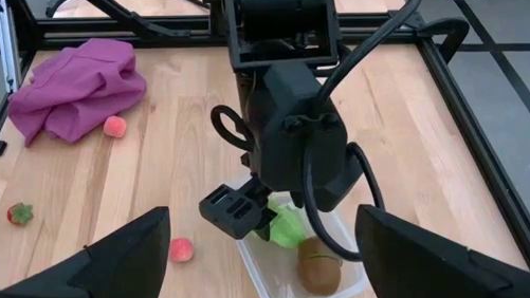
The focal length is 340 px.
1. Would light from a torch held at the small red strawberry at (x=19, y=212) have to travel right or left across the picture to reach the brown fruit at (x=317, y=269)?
right
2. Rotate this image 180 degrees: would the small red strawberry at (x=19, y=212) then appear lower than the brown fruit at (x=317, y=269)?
yes
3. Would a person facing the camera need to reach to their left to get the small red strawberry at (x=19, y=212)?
no
